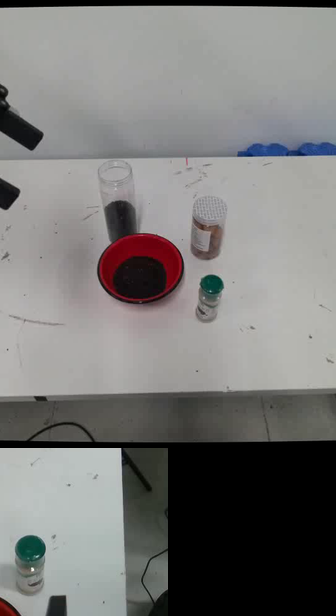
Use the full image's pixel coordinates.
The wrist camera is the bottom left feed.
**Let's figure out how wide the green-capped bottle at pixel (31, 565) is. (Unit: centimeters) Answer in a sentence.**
Measured across, the green-capped bottle at pixel (31, 565) comes to 3.4 centimeters.

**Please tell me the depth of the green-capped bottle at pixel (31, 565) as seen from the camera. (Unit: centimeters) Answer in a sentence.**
The green-capped bottle at pixel (31, 565) lies at roughly 54.3 centimeters from the camera.

